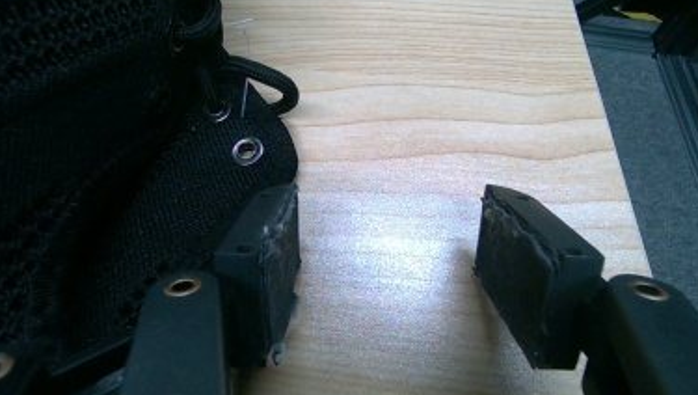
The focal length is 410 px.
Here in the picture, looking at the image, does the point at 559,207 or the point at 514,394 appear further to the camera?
the point at 559,207

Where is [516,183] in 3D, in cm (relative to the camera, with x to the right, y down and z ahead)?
(5.1, -0.4, 12.1)

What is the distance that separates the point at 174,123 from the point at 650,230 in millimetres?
806

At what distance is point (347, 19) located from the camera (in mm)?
158

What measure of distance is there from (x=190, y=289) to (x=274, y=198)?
29 mm

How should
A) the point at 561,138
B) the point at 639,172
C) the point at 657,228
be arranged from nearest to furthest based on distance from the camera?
1. the point at 561,138
2. the point at 657,228
3. the point at 639,172

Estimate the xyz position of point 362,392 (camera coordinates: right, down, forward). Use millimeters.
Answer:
(3, 46, 95)

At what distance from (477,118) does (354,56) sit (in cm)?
5.0

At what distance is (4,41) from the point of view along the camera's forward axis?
7.0 cm

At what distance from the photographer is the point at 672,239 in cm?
67.2

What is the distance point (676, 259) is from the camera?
25.75 inches

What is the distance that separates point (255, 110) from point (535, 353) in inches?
3.92

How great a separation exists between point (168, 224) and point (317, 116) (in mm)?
57

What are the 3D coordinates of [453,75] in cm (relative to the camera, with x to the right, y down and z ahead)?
(3.7, -4.3, 14.3)

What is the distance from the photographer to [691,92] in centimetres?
83.0

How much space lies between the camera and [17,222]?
2.97 inches

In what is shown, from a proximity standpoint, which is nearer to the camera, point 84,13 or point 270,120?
point 84,13

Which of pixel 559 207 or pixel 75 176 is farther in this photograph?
pixel 559 207

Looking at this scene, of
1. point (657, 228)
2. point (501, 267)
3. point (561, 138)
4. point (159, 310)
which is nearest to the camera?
point (159, 310)

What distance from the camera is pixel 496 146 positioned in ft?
0.420

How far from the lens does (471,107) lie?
0.446 feet

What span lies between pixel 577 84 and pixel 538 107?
0.76 inches

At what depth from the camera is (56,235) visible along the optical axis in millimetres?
82
